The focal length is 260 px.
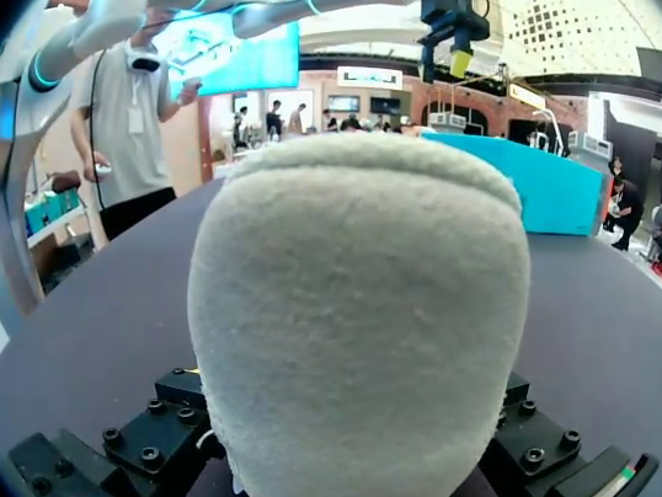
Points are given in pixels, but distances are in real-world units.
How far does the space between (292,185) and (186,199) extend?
0.642 meters

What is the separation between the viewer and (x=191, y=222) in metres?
0.400

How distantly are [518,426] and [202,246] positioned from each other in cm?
9.3

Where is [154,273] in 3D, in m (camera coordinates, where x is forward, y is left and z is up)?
(0.244, 0.201, -0.025)

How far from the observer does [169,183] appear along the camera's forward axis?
0.858m

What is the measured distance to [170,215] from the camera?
44.9 centimetres

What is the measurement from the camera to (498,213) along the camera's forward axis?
41mm

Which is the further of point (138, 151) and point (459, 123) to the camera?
point (459, 123)

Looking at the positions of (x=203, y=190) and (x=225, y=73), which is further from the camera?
(x=225, y=73)

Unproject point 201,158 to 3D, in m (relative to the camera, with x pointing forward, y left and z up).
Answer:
(3.796, 2.187, 1.540)

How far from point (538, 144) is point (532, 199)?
531.1 cm

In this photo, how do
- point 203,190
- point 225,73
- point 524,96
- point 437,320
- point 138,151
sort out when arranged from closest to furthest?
point 437,320 → point 203,190 → point 138,151 → point 225,73 → point 524,96

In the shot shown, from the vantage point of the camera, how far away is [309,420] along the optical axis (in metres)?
0.039

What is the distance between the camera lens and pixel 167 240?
0.330 meters

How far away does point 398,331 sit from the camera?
39 mm

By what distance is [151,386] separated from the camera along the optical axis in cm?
11.6

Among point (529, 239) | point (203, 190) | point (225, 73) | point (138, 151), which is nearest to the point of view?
point (529, 239)

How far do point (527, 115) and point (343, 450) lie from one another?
646.3 cm

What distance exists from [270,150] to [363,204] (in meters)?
0.022

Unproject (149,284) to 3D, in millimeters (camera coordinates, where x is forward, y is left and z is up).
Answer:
(223, 192, -35)

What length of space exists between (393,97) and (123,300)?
21.017 ft

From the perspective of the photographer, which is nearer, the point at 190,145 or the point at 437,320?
the point at 437,320

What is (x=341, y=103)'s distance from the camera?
5244 millimetres
